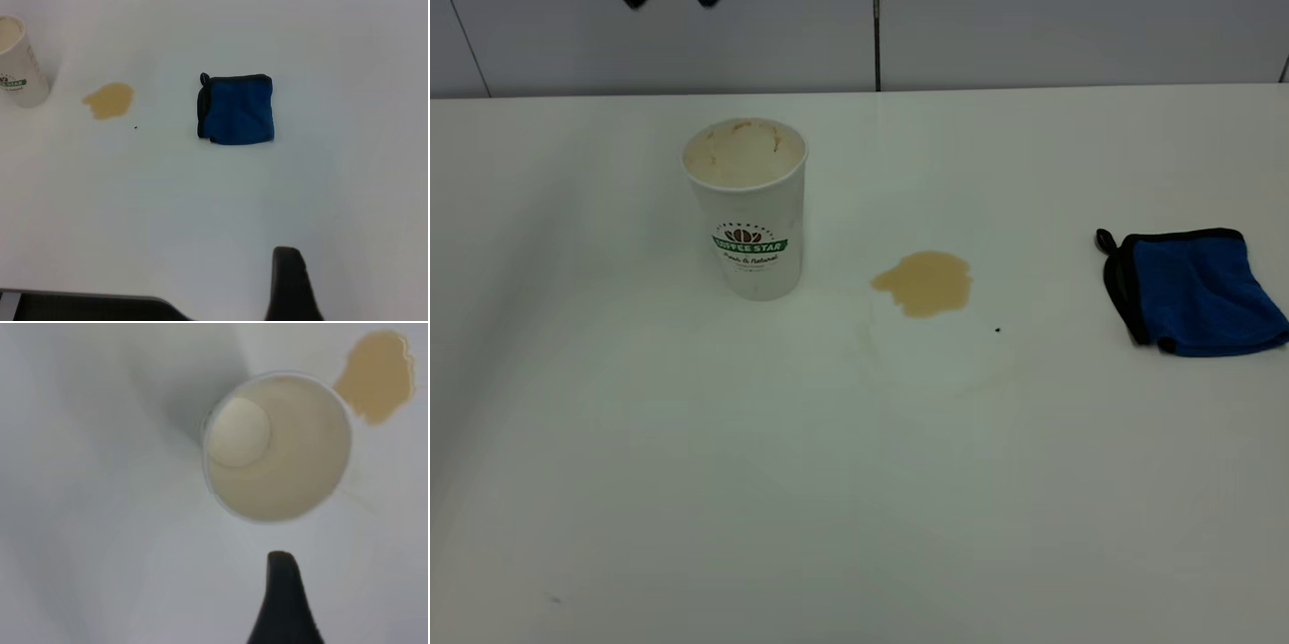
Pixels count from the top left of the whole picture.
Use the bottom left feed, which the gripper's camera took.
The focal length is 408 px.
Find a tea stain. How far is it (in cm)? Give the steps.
Position in the image: (376, 375)
Edge pixels: (354, 346), (405, 402)
Apparent span = √((405 - 354)² + (402 - 346)²) = 76 px
Real span ≈ 7.1 cm
Depth = focal length × real span / apparent span = 408 × 7.1 / 76 = 38.1 cm
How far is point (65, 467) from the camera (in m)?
0.337
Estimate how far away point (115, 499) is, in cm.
35.0
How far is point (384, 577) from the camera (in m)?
0.419
